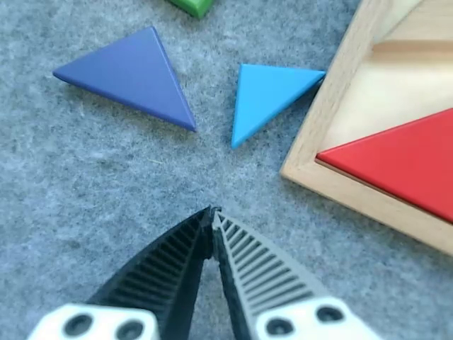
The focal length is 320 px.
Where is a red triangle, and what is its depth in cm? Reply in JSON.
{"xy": [405, 159], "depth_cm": 12.1}
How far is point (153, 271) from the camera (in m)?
0.093
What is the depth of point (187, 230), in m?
0.114
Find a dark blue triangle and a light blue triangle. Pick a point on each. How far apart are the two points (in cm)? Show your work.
Dark blue triangle: pixel (131, 72), depth ~ 13.0 cm
Light blue triangle: pixel (267, 88), depth ~ 12.6 cm
Gap across the image ~ 5.5 cm
Depth gap = 13.0 - 12.6 = 0.4 cm
Total distance = sqrt(gap across the image**2 + depth gap**2) = sqrt(5.5**2 + 0.4**2) = 5.5 cm
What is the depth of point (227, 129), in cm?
13.5
